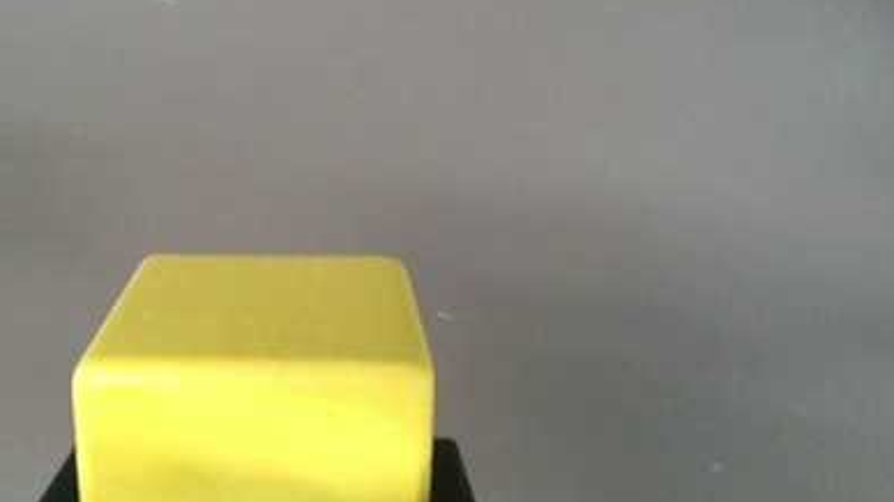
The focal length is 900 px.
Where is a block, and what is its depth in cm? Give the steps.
Position in the image: (252, 394)
Opposite edges: (79, 464), (429, 464)
Apparent span = 429 − 79 = 350 px
Real span ≈ 4.9 cm
Depth = focal length × real span ÷ apparent span = 900 × 4.9 ÷ 350 = 12.6 cm
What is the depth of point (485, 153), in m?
0.34
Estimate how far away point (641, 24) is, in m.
0.33
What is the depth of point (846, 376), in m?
0.35
